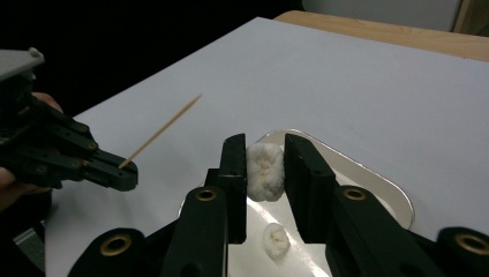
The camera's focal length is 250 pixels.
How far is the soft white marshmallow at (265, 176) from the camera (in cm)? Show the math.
Real size ≈ 2.2 cm
Edges: (265, 143), (265, 200)
Size in pixels = 200 - 143 = 57 px
Distance = focal length * real size / size in pixels = 250 * 2.2 / 57 = 9.6 cm
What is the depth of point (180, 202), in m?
0.257
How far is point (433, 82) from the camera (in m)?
0.285
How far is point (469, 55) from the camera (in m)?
0.321
